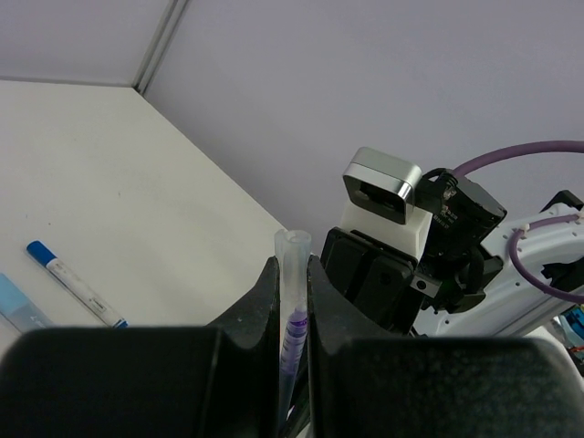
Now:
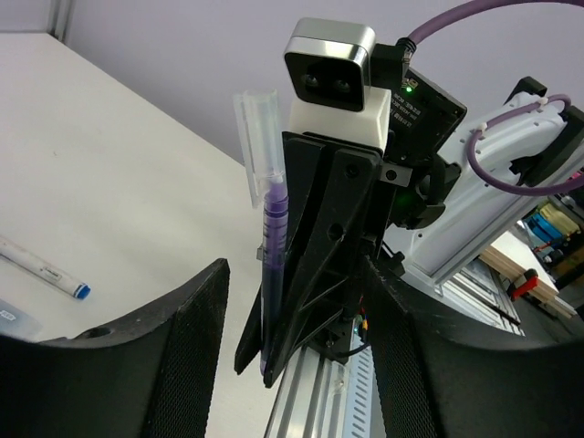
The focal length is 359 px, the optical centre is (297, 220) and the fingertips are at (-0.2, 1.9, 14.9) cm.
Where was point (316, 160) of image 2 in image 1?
[356, 263]
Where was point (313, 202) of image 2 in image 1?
[349, 297]
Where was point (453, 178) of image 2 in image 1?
[494, 269]
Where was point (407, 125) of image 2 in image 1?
[445, 227]
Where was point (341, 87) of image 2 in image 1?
[388, 206]
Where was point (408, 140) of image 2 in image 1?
[445, 240]
